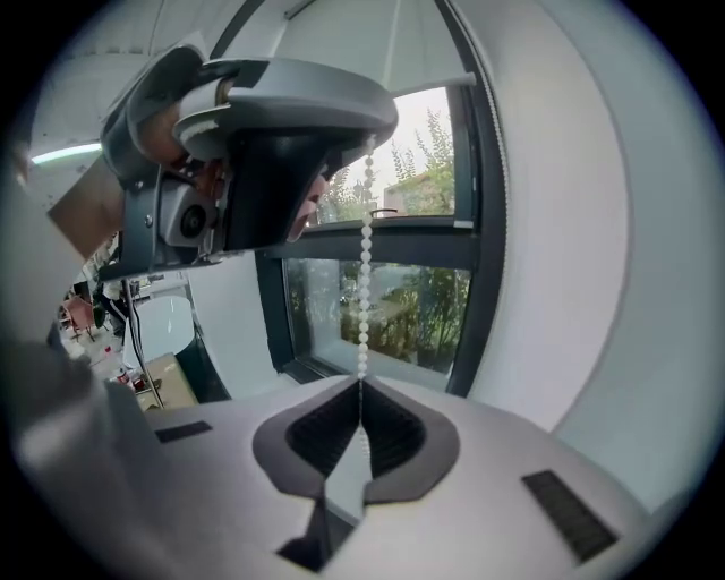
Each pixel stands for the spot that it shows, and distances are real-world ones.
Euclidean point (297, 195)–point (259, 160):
34 mm
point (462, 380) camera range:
276 mm
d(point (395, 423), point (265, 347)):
838 mm
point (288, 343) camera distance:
827 mm
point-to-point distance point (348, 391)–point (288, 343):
863 mm
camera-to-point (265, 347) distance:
722 mm
